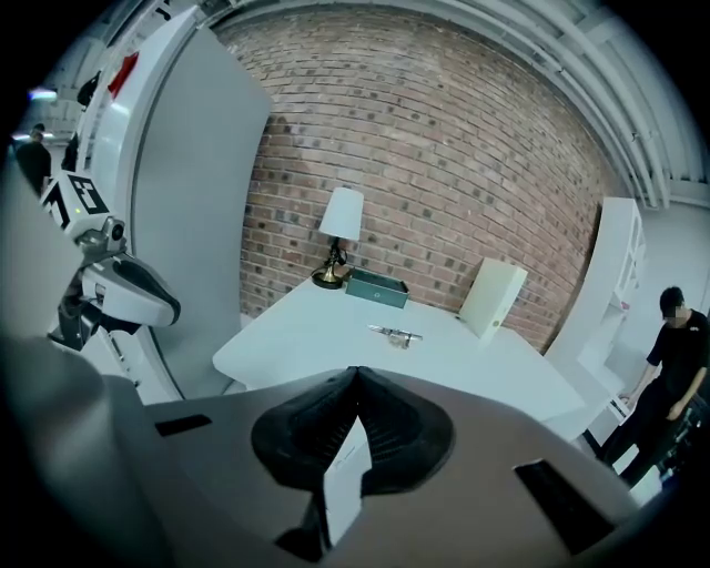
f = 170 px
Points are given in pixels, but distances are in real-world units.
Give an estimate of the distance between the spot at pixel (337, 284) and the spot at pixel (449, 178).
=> roughly 68.3 centimetres
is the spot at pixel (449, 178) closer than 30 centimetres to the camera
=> nope
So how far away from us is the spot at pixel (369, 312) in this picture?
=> roughly 57.9 centimetres
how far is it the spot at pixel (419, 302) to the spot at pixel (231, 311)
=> roughly 98.7 centimetres
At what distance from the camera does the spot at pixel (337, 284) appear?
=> roughly 68.8 centimetres
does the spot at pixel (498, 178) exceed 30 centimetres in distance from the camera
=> yep
